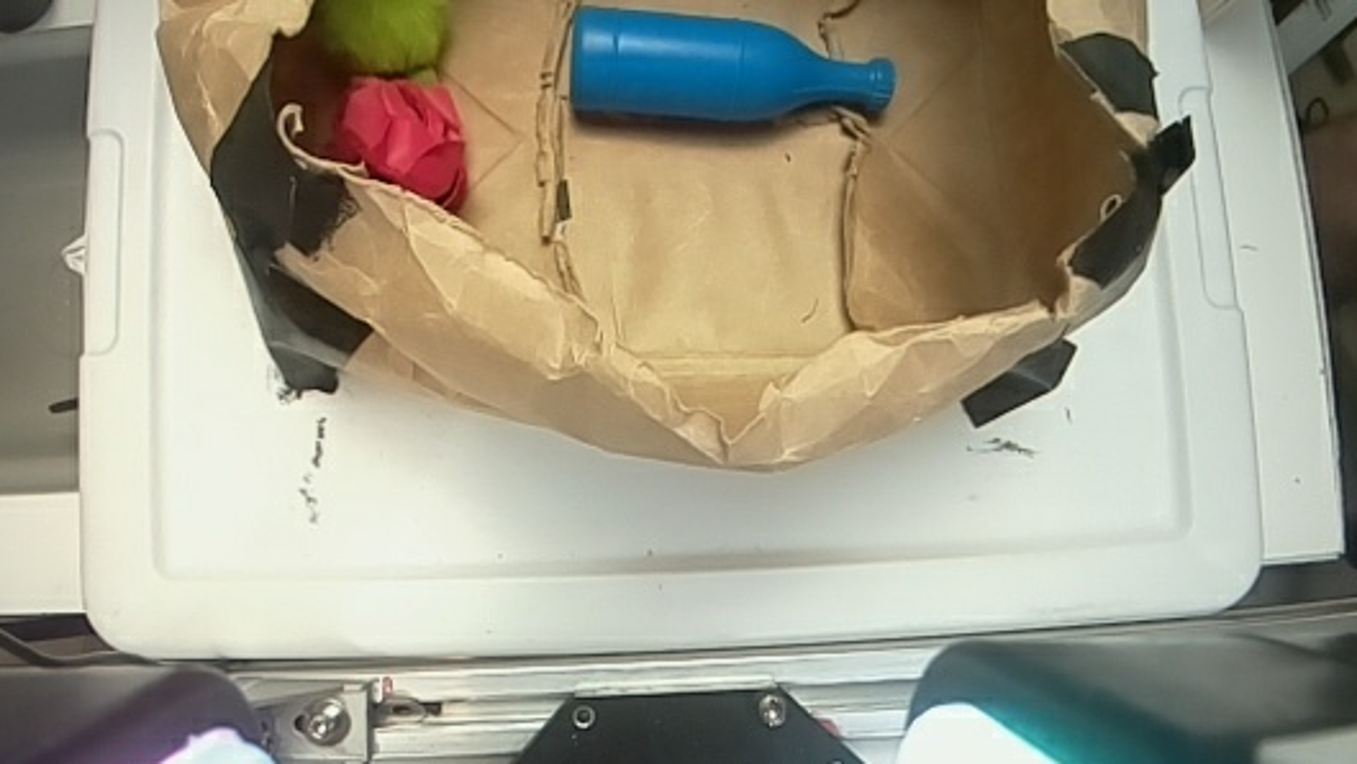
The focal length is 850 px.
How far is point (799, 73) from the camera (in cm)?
27.8
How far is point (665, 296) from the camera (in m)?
0.293
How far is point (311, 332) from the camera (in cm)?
21.9
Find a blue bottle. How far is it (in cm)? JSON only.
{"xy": [724, 70], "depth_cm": 27.5}
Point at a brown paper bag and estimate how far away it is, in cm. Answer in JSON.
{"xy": [747, 296], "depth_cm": 29.3}
